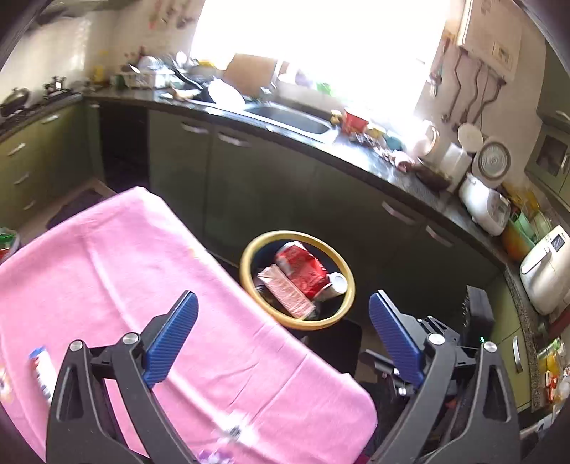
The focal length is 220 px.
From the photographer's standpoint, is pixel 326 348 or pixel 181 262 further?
pixel 326 348

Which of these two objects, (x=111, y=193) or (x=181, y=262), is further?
(x=111, y=193)

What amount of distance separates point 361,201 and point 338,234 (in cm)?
16.0

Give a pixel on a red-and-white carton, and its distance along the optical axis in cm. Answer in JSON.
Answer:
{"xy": [285, 294], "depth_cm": 37.5}

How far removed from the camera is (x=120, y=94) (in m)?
0.833

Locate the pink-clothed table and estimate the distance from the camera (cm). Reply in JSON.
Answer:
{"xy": [124, 267], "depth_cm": 26.3}

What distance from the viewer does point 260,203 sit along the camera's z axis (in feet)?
2.750

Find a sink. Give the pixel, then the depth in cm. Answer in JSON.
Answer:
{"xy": [292, 118], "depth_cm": 98.0}

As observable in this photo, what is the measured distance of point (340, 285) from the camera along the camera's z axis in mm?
429

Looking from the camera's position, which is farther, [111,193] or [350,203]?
[111,193]

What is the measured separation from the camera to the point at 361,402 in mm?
213

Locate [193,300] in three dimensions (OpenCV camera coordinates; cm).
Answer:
(-4.8, 3.6, 10.7)

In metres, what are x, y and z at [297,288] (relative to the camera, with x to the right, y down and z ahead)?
(0.026, 0.097, 0.379)

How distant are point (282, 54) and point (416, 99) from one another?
0.742m

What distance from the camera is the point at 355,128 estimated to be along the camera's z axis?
93.6cm

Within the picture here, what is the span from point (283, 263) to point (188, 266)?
17.6 cm

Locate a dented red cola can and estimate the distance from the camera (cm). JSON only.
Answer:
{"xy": [301, 269], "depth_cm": 40.5}

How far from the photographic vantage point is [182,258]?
0.311 m

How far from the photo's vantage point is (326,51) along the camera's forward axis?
0.919m

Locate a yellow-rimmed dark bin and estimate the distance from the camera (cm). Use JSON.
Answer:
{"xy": [249, 285], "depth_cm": 36.7}

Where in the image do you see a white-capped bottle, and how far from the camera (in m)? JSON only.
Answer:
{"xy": [337, 281], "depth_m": 0.430}

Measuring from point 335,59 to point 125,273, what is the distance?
135.7 cm

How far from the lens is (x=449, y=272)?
678 mm
